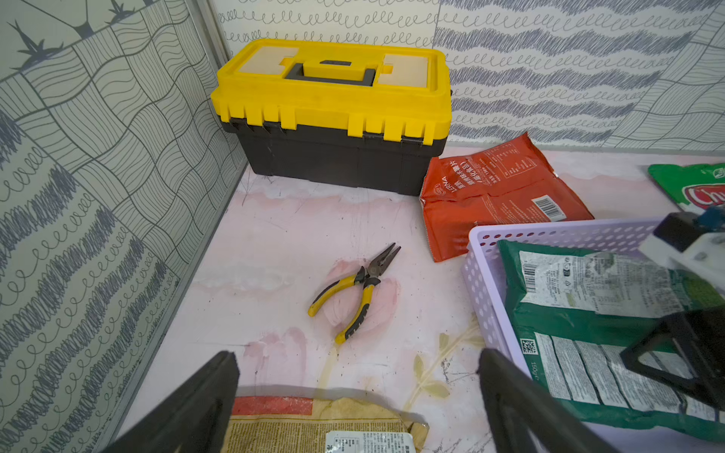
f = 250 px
Vertically, in the gripper's view, how far is the yellow-and-black toolbox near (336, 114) from the jaws' center line, in centimetres? Format: JSON Count down as positive.
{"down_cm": -5.2}
What's the approach-axis offset to the yellow-and-black toolbox from the fingertips, in centimetres? Format: JSON
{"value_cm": 31.7}
Quick one: is the yellow-and-black toolbox leftward of the tool tip? Format: JSON
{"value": true}
